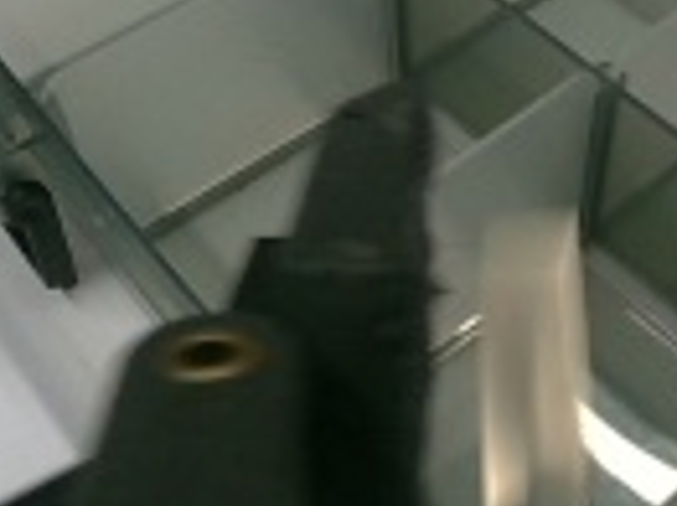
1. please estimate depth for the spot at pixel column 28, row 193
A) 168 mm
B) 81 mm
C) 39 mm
A
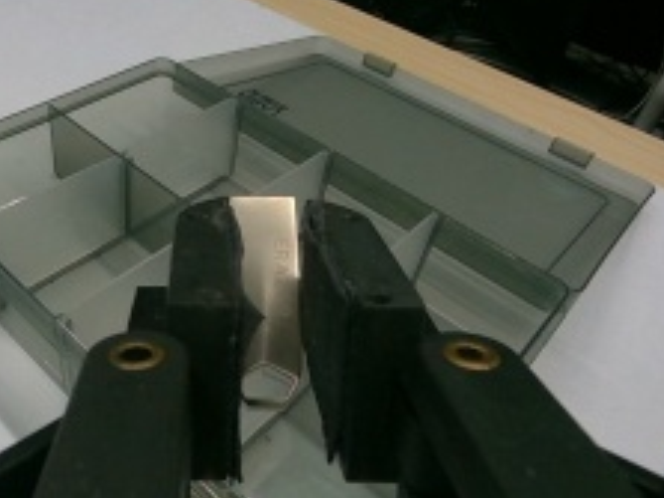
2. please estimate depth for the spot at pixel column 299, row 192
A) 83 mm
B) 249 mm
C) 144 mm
B
